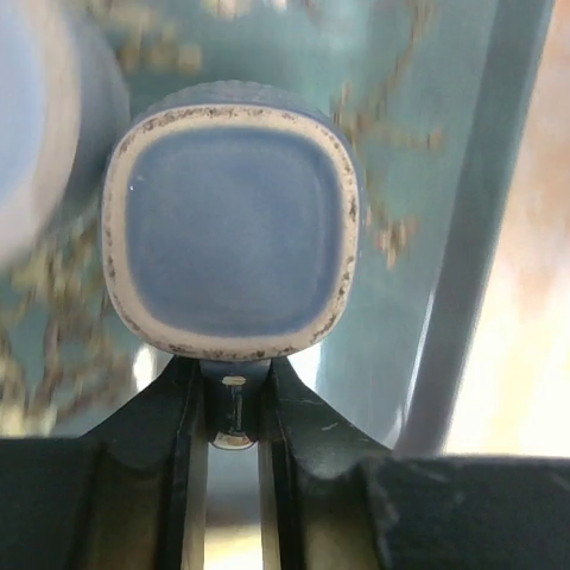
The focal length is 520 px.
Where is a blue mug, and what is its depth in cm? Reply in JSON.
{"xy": [233, 232], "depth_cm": 8.7}
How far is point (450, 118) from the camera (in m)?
0.194
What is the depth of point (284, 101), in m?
0.088
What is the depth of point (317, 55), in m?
0.178
